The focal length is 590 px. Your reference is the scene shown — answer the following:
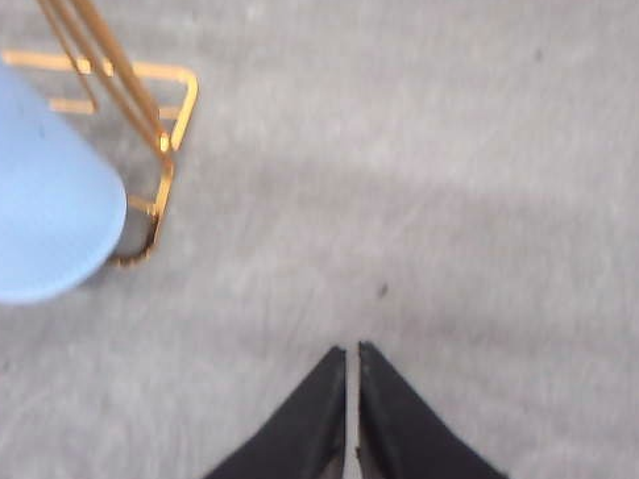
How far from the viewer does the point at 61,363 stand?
31.2 centimetres

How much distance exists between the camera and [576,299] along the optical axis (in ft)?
0.98

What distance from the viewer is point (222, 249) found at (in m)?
0.33

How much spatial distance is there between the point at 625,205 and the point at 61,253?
285 millimetres

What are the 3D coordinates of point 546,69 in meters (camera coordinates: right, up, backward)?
(0.140, 0.106, -0.360)

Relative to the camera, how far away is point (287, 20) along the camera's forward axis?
1.288 feet

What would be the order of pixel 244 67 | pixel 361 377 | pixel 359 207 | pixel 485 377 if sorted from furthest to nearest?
1. pixel 244 67
2. pixel 359 207
3. pixel 485 377
4. pixel 361 377

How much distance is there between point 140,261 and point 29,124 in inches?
4.55

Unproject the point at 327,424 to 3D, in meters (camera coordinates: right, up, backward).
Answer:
(0.001, -0.027, -0.089)

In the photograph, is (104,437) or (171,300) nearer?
(104,437)

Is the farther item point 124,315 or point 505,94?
point 505,94

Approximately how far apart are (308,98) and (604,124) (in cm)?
17.6

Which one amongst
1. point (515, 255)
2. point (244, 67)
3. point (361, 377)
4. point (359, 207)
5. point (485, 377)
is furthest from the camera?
point (244, 67)

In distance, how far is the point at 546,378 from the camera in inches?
11.27

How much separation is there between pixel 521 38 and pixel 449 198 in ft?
0.41

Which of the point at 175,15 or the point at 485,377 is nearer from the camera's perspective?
the point at 485,377

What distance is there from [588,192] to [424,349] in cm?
12.8

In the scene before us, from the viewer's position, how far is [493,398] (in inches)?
11.22

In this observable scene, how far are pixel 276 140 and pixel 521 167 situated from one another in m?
0.14

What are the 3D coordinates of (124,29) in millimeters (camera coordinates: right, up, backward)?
(-129, 140, -401)

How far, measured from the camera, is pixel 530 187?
0.33m

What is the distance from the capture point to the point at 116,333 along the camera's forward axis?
0.32 metres

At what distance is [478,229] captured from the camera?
0.32m
